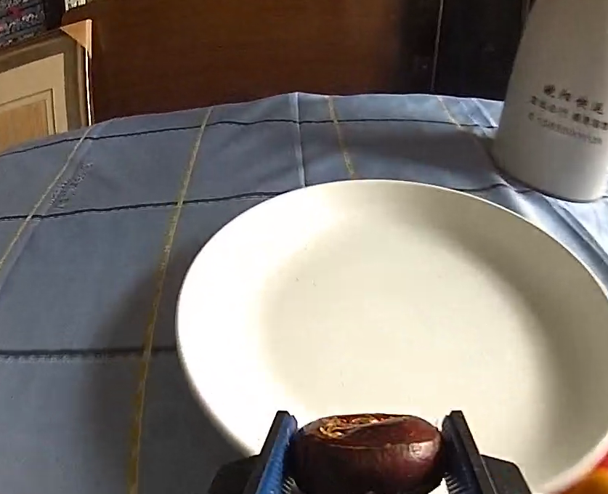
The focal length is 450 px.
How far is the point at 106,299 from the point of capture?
11.24 inches

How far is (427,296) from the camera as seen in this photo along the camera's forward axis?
27.8 cm

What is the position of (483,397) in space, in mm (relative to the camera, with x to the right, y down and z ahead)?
(95, 79, 214)

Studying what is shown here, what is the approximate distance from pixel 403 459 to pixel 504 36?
119.3 cm

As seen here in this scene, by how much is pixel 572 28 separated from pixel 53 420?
0.51 m

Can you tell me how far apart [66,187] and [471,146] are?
0.44 m

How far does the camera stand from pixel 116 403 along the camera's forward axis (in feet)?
0.73

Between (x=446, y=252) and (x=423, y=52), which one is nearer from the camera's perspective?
(x=446, y=252)

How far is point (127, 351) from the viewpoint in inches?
9.83

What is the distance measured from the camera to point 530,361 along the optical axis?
0.23m

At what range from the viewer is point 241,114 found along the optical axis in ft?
1.76

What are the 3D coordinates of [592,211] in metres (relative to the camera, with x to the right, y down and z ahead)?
(0.293, -0.046, 0.392)

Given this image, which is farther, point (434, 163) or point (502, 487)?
point (434, 163)

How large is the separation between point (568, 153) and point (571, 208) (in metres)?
0.06

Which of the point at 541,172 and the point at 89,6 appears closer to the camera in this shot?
the point at 541,172

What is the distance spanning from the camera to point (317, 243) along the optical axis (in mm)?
312

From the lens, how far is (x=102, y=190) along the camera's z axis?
1.331 feet

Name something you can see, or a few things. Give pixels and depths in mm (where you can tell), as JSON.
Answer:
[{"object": "blue checked cloth", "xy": [33, 285], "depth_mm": 297}, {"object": "white plate", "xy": [404, 307], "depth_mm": 270}, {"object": "dark brown water chestnut", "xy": [367, 460]}, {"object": "tall white thermos jug", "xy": [582, 75], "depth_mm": 337}]
